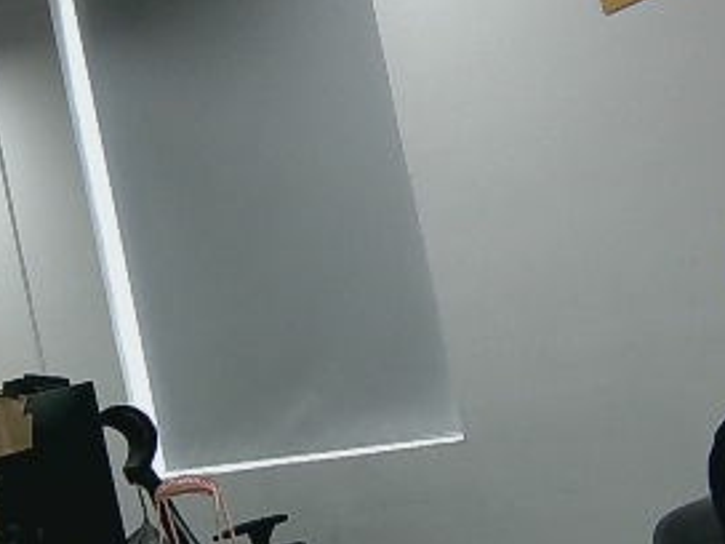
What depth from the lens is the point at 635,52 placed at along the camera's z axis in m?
2.858

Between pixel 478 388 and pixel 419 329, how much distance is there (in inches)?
10.83

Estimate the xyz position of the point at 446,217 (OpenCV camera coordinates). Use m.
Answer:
(0.225, -0.146, 3.343)

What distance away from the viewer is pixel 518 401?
125.93 inches

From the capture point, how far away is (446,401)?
3.417 m

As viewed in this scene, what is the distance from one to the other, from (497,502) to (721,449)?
1866 millimetres

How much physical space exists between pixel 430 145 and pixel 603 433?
36.03 inches

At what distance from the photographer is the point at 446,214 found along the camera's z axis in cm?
334.2

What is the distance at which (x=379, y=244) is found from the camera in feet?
11.727

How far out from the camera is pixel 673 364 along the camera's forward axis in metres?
2.835

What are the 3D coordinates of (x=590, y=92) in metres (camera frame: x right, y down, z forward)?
(0.537, -0.422, 2.961)

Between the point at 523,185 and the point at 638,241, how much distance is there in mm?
373

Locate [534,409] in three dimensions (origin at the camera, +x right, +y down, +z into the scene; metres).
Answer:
(0.440, 0.353, 3.154)

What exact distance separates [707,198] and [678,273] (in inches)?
7.13

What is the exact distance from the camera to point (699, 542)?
5.150ft

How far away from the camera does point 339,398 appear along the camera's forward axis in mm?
3766

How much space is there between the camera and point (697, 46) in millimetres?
2739

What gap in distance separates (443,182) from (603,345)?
0.660 m
